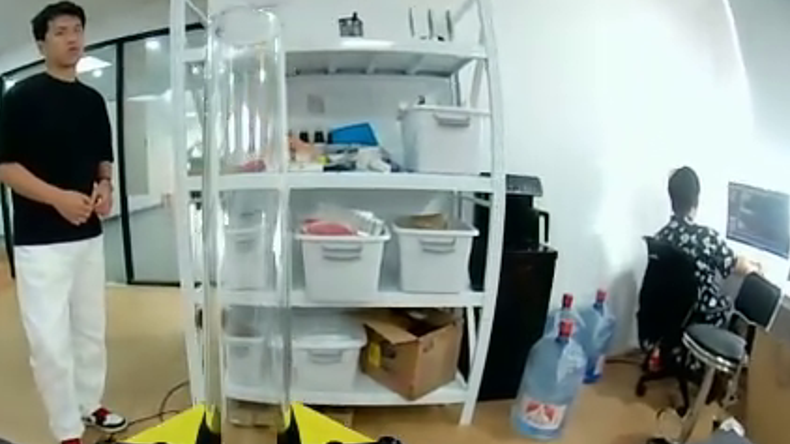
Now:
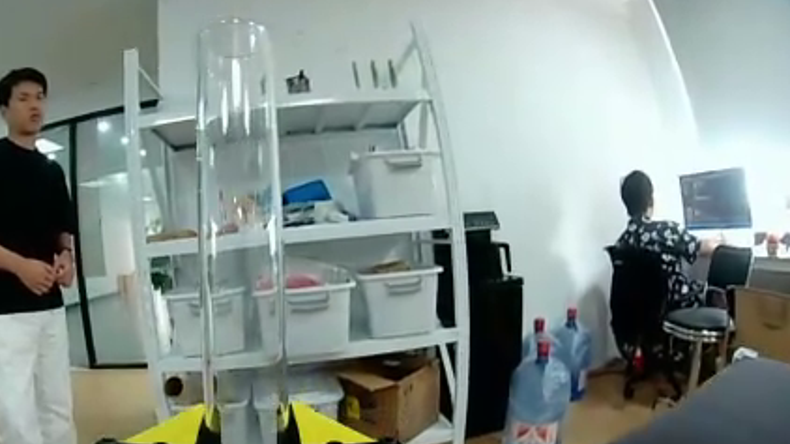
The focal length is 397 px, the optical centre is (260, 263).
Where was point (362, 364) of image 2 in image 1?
[388, 313]
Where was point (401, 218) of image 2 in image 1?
[444, 175]
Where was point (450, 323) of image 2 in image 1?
[478, 286]
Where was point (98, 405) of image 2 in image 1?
[133, 324]
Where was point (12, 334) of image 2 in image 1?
[49, 263]
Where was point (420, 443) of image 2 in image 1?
[433, 399]
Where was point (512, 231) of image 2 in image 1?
[552, 202]
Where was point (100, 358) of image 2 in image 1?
[137, 275]
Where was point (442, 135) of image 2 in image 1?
[494, 96]
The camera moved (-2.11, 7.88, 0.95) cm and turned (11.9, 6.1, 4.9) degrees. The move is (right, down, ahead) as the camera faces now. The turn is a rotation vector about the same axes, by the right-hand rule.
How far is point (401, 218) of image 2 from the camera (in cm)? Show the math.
Match in image 1: (444, 175)
Lens distortion: too large to triangulate
Depth ≈ 130.1 cm
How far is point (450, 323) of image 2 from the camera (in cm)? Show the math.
Match in image 1: (478, 286)
Lens distortion: too large to triangulate
Depth ≈ 139.0 cm
